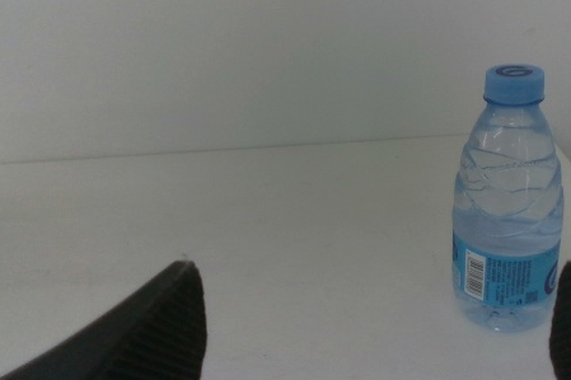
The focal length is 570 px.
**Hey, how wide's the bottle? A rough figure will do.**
roughly 62 millimeters

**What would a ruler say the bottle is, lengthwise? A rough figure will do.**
roughly 165 millimeters

